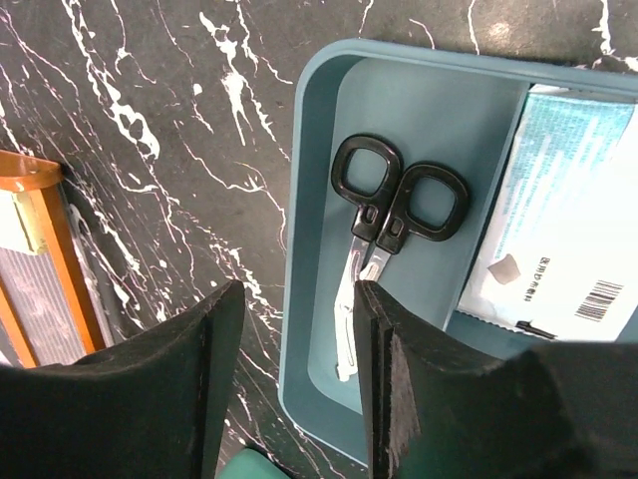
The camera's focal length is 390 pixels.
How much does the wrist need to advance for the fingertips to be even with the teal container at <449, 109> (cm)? 5.3 centimetres from the fingertips.
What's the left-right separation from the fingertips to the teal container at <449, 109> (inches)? Maybe 2.3 inches to the right.
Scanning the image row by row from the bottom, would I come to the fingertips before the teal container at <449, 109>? Yes.
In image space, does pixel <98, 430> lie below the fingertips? Yes.
